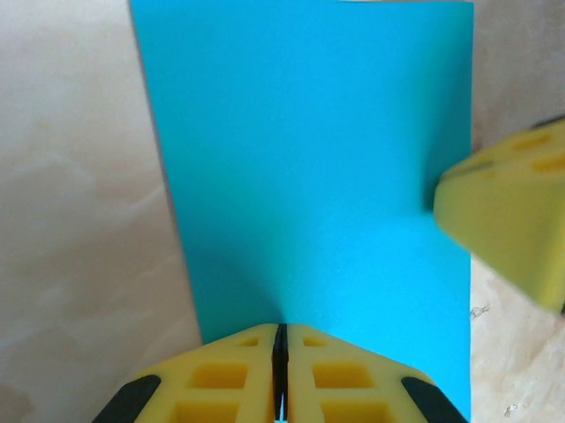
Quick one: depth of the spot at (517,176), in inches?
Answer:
approximately 3.3 inches
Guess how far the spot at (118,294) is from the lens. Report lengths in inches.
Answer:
approximately 2.9 inches
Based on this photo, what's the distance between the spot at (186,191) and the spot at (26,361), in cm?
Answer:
approximately 4.5 centimetres
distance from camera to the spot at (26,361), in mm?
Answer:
approximately 66 millimetres
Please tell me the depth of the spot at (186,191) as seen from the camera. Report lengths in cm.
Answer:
approximately 7.5 centimetres
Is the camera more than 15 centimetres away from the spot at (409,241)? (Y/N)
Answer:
N
